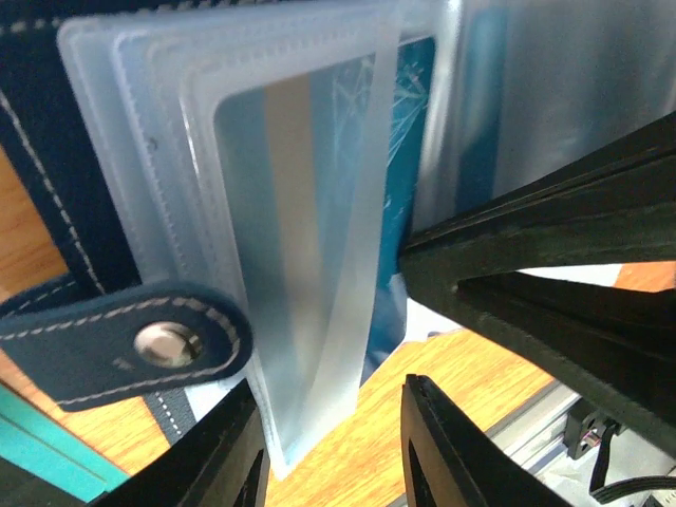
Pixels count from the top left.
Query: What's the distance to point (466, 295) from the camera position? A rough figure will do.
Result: 10 centimetres
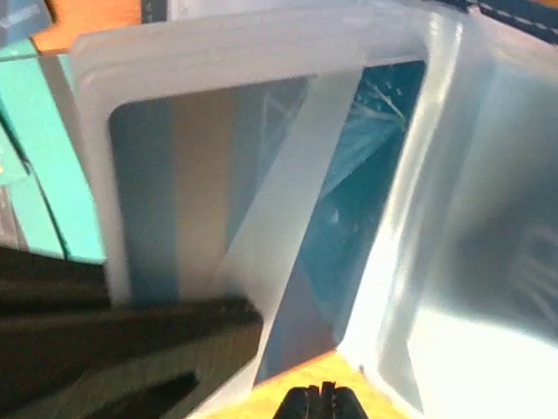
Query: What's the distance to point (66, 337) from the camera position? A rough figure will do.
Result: 7 centimetres
